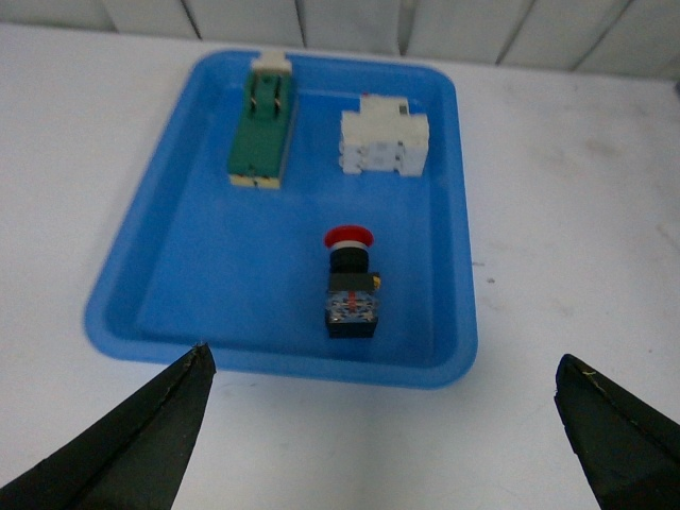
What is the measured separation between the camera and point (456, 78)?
18.91 inches

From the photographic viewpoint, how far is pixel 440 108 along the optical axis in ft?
1.330

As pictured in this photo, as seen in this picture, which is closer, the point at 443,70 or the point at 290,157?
the point at 290,157

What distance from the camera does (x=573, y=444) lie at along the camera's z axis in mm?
93

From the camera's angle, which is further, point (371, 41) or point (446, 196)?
point (371, 41)

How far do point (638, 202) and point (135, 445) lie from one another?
459 mm

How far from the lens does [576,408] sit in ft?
0.300

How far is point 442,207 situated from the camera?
0.354 m

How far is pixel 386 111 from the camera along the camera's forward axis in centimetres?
39.3

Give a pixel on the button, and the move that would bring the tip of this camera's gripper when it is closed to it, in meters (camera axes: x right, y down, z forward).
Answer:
(351, 282), offset (-0.001, -0.007, 0.196)

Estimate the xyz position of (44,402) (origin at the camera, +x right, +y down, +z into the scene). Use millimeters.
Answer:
(-198, 94, 281)

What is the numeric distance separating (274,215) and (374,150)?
106 millimetres

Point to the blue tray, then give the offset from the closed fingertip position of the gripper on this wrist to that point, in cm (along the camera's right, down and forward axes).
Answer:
(202, 266), offset (-11.9, -1.7, 24.0)

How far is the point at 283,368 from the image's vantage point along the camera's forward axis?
26.6cm

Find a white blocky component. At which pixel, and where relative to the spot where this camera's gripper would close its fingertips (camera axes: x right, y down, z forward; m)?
(384, 136), offset (0.031, -0.132, 0.274)

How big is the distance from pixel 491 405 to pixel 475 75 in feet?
1.216

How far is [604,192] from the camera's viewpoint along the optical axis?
39.9 cm

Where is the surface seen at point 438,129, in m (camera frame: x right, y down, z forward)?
(0.093, -0.124, 0.399)

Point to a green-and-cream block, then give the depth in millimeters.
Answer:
[259,122], 388 millimeters

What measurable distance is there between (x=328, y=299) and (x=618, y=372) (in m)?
0.219

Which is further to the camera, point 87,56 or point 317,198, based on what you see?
point 87,56
